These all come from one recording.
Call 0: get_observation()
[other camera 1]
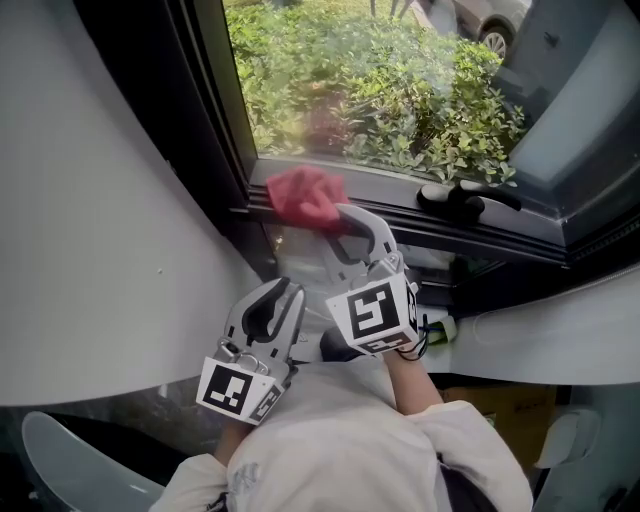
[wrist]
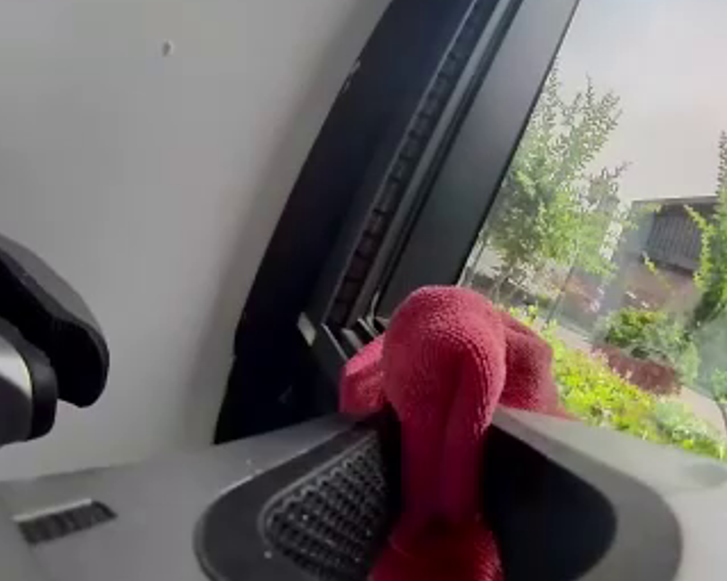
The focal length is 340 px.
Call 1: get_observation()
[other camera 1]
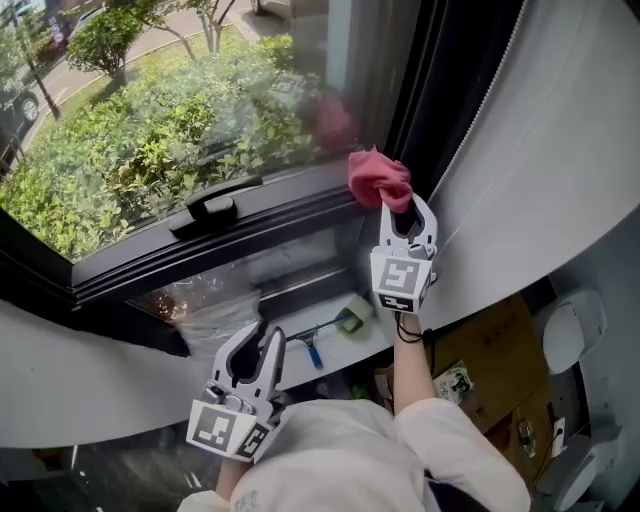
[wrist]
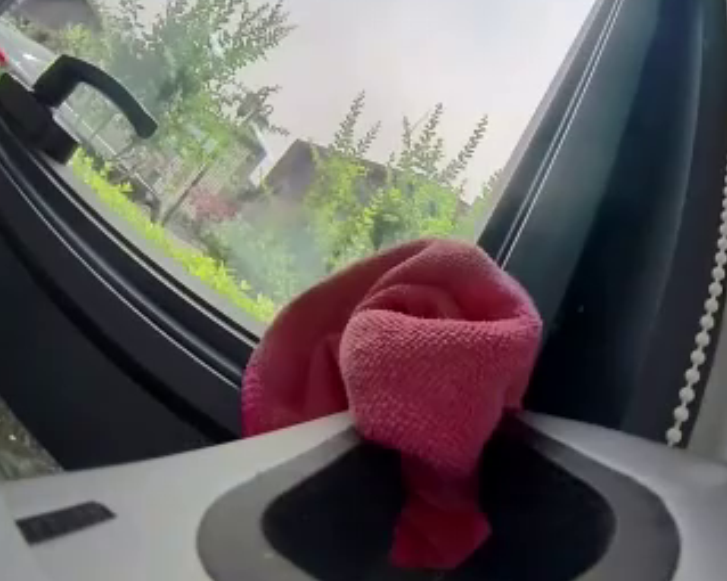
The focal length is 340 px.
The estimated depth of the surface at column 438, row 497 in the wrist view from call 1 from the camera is 0.091 meters.
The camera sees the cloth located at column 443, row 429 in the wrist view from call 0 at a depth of 0.088 meters.
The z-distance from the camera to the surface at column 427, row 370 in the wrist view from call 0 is 0.088 meters.
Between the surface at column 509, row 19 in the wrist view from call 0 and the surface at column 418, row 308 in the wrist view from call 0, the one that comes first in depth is the surface at column 418, row 308 in the wrist view from call 0.
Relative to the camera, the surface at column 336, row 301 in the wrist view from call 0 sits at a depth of 0.213 meters.
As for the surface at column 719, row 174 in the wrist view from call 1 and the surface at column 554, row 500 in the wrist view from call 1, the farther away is the surface at column 719, row 174 in the wrist view from call 1.
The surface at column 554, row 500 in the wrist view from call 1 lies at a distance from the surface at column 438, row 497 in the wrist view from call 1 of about 0.036 meters.
